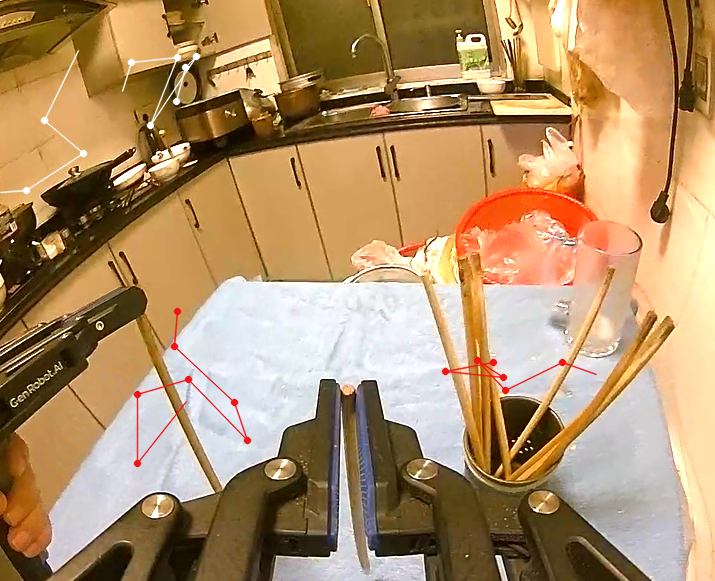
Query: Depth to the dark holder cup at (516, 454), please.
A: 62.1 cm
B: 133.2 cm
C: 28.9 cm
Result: C: 28.9 cm
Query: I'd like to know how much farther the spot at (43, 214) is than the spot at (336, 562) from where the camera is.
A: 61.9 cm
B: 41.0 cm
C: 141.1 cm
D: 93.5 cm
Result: D: 93.5 cm
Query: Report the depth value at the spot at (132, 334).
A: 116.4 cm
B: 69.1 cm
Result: A: 116.4 cm
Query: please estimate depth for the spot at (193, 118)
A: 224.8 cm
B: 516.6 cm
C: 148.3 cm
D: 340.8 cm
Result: C: 148.3 cm
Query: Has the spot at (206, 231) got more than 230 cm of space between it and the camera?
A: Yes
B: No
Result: B: No
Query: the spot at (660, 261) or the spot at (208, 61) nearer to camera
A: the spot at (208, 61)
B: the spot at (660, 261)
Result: B: the spot at (660, 261)
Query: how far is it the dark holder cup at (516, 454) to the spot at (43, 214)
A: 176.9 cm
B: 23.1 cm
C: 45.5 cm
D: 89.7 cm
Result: A: 176.9 cm
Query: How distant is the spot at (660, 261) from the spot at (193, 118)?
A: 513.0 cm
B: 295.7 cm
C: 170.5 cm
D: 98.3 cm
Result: C: 170.5 cm
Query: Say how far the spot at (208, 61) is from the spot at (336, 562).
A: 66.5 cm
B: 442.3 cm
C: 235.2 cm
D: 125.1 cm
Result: C: 235.2 cm
